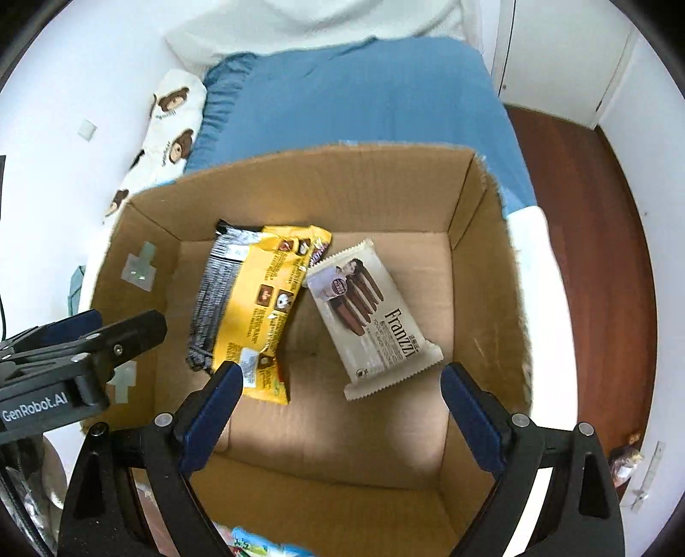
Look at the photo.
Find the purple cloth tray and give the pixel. not in frame
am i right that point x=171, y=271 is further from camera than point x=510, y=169 nope
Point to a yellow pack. x=257, y=309
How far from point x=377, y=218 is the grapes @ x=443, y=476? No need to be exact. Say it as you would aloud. not found
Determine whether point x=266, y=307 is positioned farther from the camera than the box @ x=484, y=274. yep
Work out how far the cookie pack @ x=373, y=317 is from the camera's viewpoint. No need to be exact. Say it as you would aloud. eight inches
